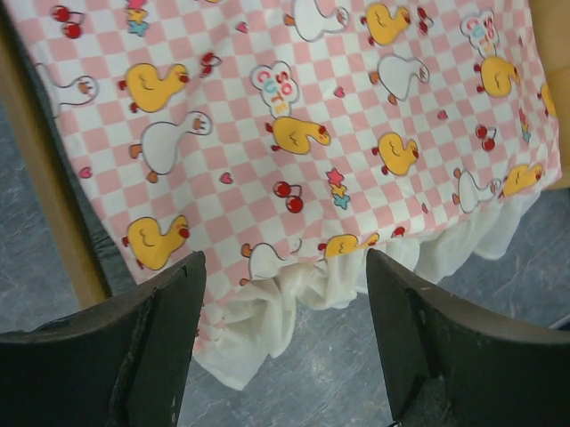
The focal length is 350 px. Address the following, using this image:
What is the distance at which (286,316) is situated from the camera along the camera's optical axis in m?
0.29

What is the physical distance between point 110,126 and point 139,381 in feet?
0.72

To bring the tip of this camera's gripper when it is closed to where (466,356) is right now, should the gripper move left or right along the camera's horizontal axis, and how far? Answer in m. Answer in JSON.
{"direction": "right", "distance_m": 0.036}

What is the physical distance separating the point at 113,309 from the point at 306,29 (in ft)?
0.87

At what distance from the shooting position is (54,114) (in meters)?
0.25

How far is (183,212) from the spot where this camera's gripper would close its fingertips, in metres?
0.11

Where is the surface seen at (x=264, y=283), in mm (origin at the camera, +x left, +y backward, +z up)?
(21, -281, -56)

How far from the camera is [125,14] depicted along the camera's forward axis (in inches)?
10.14

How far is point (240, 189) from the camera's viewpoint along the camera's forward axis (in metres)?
0.24

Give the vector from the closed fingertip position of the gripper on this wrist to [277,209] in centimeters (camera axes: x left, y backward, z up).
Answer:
(0.7, -9.2, 2.3)

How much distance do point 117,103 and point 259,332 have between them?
206mm

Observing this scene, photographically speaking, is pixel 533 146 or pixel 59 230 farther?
pixel 533 146

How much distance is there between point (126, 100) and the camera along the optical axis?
0.26 m

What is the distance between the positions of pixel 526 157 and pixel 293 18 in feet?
0.82

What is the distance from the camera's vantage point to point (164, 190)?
24.4 centimetres

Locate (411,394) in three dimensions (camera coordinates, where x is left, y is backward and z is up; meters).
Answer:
(-0.033, -0.095, -0.050)

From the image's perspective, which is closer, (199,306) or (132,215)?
(199,306)

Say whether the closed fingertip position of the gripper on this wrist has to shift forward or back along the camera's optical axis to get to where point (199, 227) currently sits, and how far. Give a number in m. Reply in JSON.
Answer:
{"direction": "forward", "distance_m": 0.081}

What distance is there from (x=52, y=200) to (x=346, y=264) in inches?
8.97

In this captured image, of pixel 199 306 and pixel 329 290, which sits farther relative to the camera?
pixel 329 290

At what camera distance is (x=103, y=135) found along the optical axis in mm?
249

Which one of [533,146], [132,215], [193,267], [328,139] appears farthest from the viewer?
[533,146]

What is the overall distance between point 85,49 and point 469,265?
0.50 m

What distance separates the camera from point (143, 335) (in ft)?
0.28

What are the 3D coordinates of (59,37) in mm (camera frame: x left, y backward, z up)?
(163, -243, 124)

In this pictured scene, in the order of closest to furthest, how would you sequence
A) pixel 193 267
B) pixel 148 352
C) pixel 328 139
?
pixel 148 352 → pixel 193 267 → pixel 328 139

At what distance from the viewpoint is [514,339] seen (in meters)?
0.06
